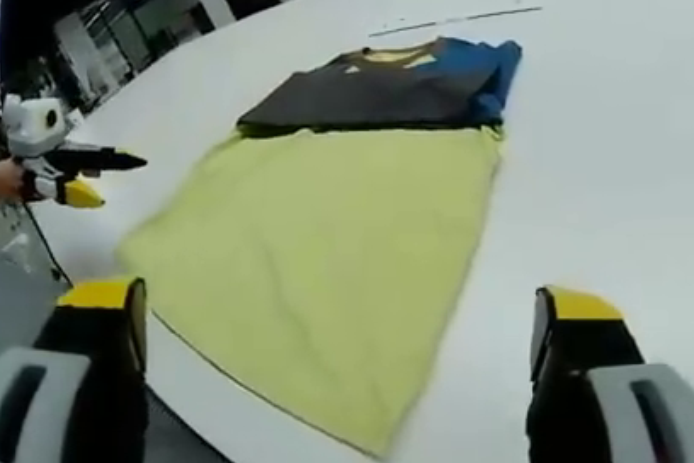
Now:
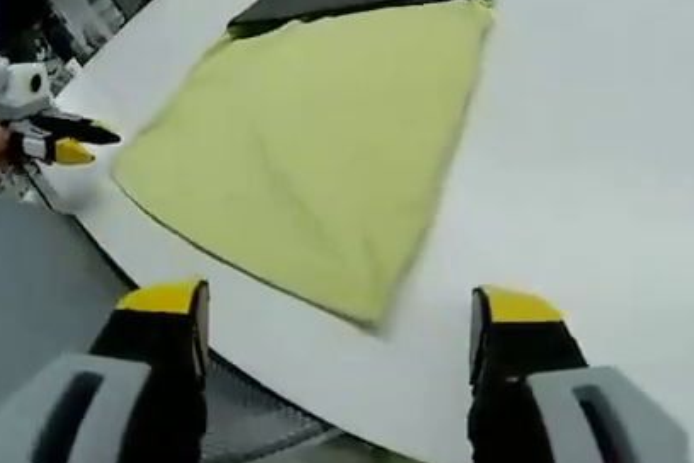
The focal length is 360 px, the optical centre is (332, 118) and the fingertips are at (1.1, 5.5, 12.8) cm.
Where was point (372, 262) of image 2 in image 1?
[378, 403]
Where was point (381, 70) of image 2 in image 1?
[391, 206]
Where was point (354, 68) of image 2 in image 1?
[364, 200]
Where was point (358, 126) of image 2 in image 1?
[367, 266]
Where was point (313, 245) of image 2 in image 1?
[324, 380]
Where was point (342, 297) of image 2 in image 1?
[351, 428]
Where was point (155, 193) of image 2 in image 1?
[163, 292]
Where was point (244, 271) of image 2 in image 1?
[253, 392]
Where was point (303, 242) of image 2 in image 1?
[314, 375]
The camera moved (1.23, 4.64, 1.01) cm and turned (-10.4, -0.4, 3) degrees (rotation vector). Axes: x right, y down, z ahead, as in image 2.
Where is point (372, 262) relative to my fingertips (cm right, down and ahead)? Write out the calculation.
In image 1: (378, 403)
Lens distortion: too large to triangulate
Estimated depth ≈ 14.7 cm
Right of the camera ≈ 1.8 cm
Down from the camera ≈ 6.2 cm
From the fingertips = (right, down, depth) − fingertips = (1.8, 6.2, 14.7) − (1.1, 5.5, 12.8) = (0.7, 0.7, 1.9) cm
Between the fingers? no
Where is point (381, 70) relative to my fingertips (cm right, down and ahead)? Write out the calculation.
In image 1: (391, 206)
Lens distortion: small
Without the rotation = (391, 206) rotated by (10.4, 0.4, -3) degrees = (395, 136)
Disparity in y = 136 − 70 = 66 px
Pixels from centre = 136 − 118 = 18 px
Depth = (focal length × move down − pixels from centre × move ahead) / disparity = (360 × 4.64 − 18 × 1.01) / 66 = (1670.4 − 18.18) / 66 = 1652.22 / 66 = 25.0 cm
Right of the camera = (x − centre x) × depth / focal length = (381 − 332) × 25.0 / 360 = 3.4 cm
Down from the camera = (y − centre y) × depth / focal length = (70 − 118) × 25.0 / 360 = -3.3 cm
From the fingertips = (right, down, depth) − fingertips = (3.4, -3.3, 25.0) − (1.1, 5.5, 12.8) = (2.3, -8.8, 12.2) cm
Between the fingers? no
